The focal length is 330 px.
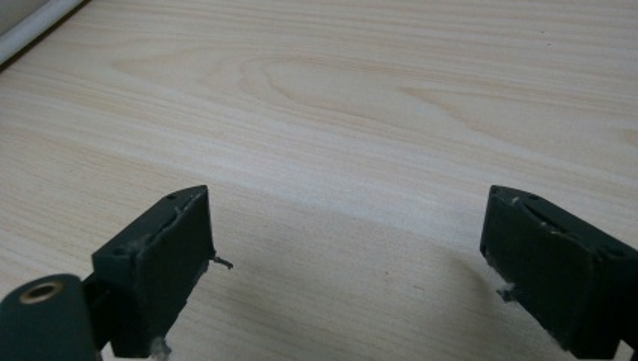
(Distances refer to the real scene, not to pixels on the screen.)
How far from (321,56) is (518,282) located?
0.443ft

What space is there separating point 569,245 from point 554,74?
12.0 centimetres

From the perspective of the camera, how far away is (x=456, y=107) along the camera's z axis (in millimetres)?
142

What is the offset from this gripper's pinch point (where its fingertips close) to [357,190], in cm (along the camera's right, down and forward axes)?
(0.6, -0.5, 1.2)

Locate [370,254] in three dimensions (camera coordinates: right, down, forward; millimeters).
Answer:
(18, 25, 110)

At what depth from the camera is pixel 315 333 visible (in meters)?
0.098

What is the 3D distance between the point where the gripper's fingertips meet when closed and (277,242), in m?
0.027

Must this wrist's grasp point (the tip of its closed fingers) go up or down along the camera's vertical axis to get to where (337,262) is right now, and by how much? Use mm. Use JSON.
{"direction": "down", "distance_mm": 19}

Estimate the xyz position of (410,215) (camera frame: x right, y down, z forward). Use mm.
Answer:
(33, 12, 116)

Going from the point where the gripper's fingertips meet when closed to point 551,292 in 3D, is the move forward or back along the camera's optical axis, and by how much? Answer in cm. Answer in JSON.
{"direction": "back", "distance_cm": 4.3}

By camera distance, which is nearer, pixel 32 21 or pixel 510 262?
pixel 510 262

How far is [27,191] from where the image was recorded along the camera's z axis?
0.136 metres

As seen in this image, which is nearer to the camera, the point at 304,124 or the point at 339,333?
the point at 339,333

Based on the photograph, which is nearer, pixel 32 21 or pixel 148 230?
pixel 148 230

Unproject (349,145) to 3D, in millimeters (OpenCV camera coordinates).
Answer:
(13, -15, 136)

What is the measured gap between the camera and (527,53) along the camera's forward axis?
0.517 feet

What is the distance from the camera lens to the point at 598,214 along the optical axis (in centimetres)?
11.1

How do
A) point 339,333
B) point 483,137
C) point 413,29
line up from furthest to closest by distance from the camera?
point 413,29
point 483,137
point 339,333

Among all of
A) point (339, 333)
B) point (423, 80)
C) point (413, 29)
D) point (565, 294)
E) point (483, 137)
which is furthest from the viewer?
point (413, 29)

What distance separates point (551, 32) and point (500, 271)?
14.6 centimetres

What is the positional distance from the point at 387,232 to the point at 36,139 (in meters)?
0.166

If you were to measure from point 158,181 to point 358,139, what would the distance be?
84 mm

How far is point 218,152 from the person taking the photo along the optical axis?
5.49 inches

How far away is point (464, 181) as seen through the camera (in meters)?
0.123

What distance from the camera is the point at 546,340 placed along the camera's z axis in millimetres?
92

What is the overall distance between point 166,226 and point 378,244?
2.73 inches

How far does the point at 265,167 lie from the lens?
0.436 ft
